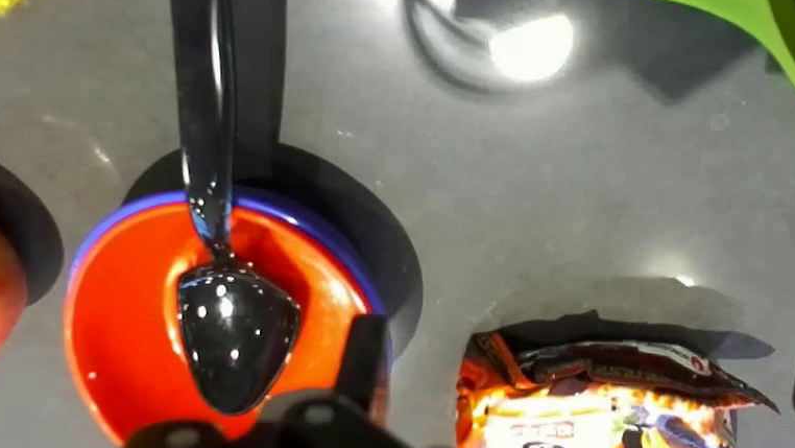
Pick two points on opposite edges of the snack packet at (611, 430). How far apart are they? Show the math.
Actual size ~ 12.1 cm
Edges: (457, 422), (735, 438)
Apparent size = sqrt((735 - 457)**2 + (438 - 422)**2) = 278 px
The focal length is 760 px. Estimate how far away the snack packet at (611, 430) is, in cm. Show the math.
Depth = focal length * actual size / apparent size = 760 * 12.1 / 278 = 33.1 cm
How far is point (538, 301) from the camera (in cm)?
35.2
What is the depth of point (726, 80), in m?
0.293
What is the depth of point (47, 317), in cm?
37.9
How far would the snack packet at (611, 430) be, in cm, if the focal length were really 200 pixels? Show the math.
Depth = focal length * actual size / apparent size = 200 * 12.1 / 278 = 8.7 cm
